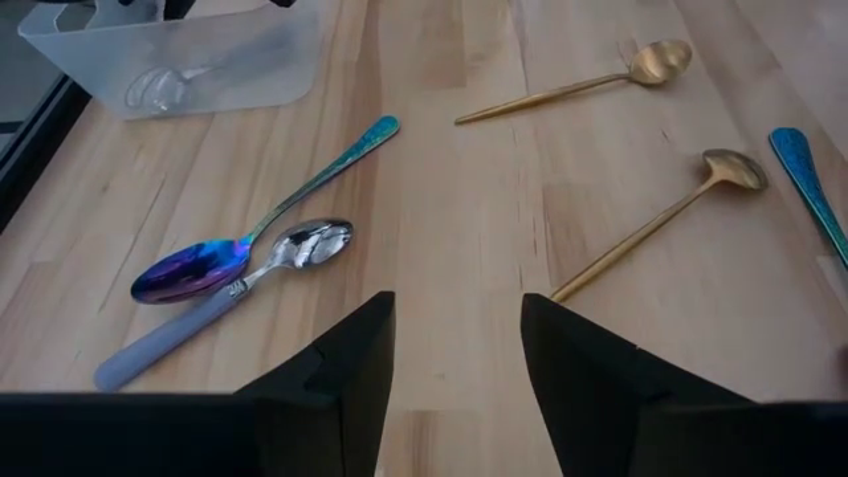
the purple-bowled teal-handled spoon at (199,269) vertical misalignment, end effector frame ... 4.5 cm down
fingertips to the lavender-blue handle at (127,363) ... 22.3 cm
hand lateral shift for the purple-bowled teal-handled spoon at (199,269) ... 14.4 cm left
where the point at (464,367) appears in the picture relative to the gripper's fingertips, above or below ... below
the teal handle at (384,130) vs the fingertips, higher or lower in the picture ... higher
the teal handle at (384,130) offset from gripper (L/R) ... 4.2 cm left
